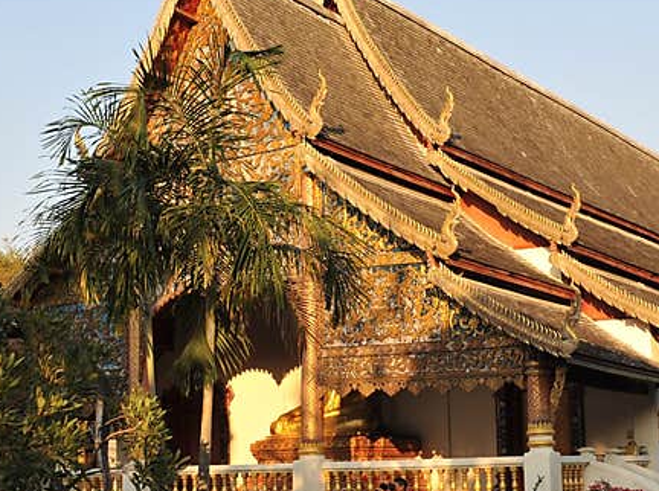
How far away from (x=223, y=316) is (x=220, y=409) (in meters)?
12.1

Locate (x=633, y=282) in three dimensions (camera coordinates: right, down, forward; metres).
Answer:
(5.40, 0.66, 23.38)

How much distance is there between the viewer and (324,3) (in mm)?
25055

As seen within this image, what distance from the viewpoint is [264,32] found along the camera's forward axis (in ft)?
68.4

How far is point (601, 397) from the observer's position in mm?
22759

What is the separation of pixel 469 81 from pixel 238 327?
16.7 m

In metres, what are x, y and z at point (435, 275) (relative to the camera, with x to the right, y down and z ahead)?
(1.40, 0.39, 17.46)

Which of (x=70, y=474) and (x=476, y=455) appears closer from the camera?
(x=70, y=474)

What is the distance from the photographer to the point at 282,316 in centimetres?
2080

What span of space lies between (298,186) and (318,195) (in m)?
0.35

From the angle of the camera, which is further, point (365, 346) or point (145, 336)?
point (365, 346)

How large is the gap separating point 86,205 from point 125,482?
414 inches

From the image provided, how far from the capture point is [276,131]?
773 inches

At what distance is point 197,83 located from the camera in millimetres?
10639

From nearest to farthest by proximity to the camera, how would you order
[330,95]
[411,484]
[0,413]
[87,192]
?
[0,413], [87,192], [411,484], [330,95]

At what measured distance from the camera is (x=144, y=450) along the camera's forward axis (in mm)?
10094

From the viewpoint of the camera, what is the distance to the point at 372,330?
18.1 m

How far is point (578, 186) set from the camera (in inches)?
1043

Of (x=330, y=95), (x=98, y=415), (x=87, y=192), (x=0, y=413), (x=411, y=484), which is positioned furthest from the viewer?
(x=330, y=95)

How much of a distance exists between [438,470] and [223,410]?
253 inches

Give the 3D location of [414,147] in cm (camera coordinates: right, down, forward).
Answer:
(144, -166, 2264)

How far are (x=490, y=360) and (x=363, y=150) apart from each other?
4.59 metres

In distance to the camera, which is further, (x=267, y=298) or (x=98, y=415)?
(x=98, y=415)
